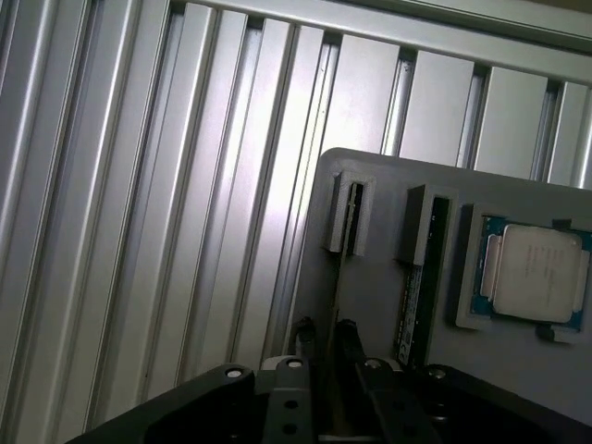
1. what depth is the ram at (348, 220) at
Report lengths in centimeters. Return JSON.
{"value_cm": 15.7}
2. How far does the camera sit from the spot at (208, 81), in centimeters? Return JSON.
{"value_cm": 18.0}
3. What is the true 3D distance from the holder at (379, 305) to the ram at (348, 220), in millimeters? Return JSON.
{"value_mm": 48}
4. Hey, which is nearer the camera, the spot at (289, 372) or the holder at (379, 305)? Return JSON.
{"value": "spot at (289, 372)"}
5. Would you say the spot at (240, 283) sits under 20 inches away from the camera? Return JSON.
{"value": true}
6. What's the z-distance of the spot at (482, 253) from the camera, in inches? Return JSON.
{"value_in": 6.6}
